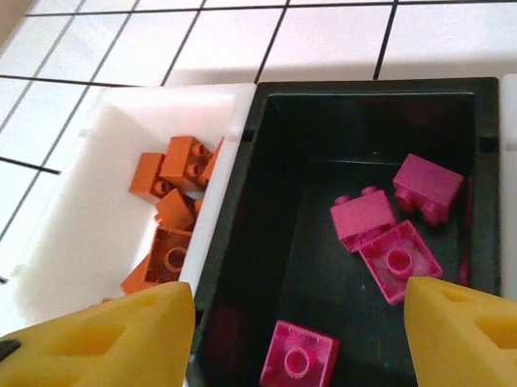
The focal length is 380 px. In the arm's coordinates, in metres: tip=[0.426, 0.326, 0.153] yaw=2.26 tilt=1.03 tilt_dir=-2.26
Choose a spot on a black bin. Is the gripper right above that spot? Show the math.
Black bin: pixel (271, 215)
Spot straight below the gripper: (377, 344)
Gap right in the picture ≈ -0.045 m
Gap up in the picture ≈ 0.066 m
Picture right, in the arm's axes = (cos(yaw), sin(yaw)) = (cos(2.26), sin(2.26)) = (-0.636, 0.772)
Picture up, in the arm's axes = (-sin(yaw), cos(yaw)) = (-0.772, -0.636)
Move = gap right · picture right + gap up · picture up = -0.045 · (-0.636, 0.772) + 0.066 · (-0.772, -0.636) = (-0.022, -0.077) m
Goal = tip + move = (0.426, 0.326) + (-0.022, -0.077) = (0.404, 0.249) m
Length of the move = √((-0.022)² + (-0.077)²) = 0.080 m
Lined up (within 0.02 m)? 0.080 ≥ 0.02, so no
